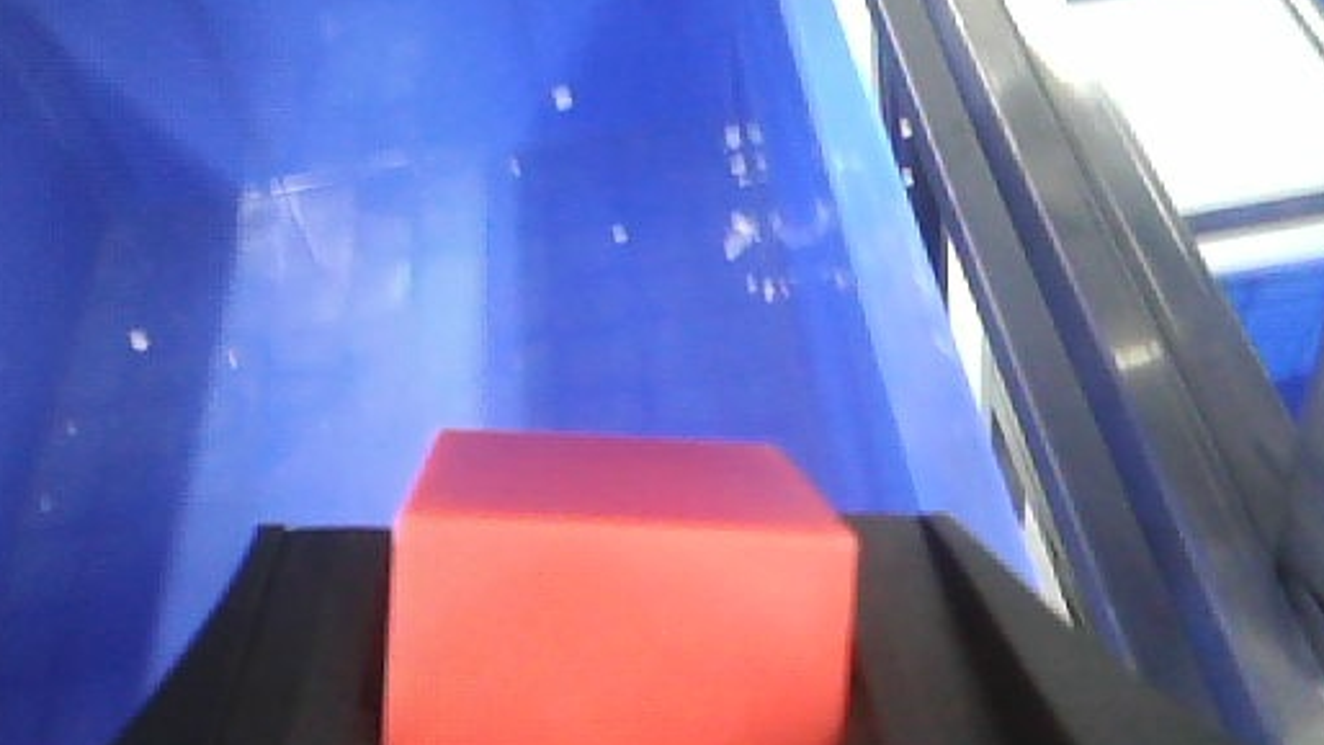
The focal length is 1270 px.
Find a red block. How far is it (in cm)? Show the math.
Position in the image: (619, 619)
Edge pixels: (387, 675), (845, 694)
Size in pixels = sqrt((845 - 387)^2 + (694 - 675)^2) = 458 px
Real size ≈ 3.2 cm
Depth = focal length * real size / size in pixels = 1270 * 3.2 / 458 = 8.9 cm
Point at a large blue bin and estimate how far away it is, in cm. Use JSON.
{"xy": [202, 181], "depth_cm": 61.6}
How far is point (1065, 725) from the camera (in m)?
0.078
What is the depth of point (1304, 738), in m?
0.370
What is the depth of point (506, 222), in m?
0.580
